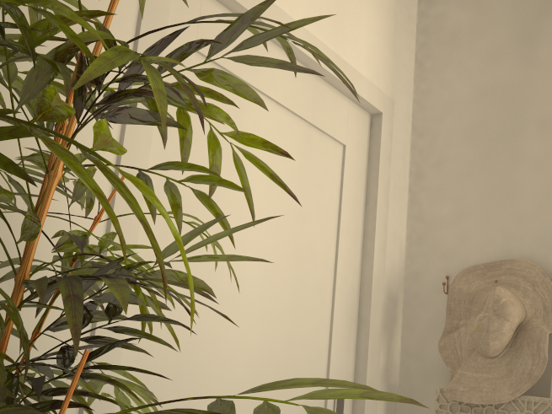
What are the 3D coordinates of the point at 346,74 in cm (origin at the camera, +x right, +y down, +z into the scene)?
(19, -35, 199)

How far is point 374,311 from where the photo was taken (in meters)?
1.99

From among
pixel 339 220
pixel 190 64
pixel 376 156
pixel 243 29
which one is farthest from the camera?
pixel 376 156

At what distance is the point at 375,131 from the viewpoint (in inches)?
83.7

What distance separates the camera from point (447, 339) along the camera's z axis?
1.96m

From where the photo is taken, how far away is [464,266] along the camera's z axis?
2.05m

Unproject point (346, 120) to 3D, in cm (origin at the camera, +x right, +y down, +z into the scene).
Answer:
(19, -24, 204)

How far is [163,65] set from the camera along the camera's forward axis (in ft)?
2.11

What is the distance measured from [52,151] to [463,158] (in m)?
1.82

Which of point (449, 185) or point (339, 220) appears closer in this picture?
point (339, 220)

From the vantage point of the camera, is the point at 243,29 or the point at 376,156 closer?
the point at 243,29

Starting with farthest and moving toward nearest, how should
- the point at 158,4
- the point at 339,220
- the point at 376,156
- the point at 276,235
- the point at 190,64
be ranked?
the point at 376,156 → the point at 339,220 → the point at 276,235 → the point at 190,64 → the point at 158,4

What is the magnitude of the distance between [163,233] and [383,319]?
820mm

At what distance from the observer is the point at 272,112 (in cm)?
179

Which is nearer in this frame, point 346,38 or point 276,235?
point 276,235

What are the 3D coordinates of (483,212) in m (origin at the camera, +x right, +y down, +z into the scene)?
(0.58, 0.02, 2.06)

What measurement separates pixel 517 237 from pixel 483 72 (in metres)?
0.52

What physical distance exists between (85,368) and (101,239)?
0.21 metres

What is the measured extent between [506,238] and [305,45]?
4.53ft

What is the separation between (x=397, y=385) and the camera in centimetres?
207

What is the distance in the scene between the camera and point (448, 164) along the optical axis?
7.12 feet

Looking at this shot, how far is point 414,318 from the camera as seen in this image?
210 cm

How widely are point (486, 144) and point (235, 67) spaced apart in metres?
0.83
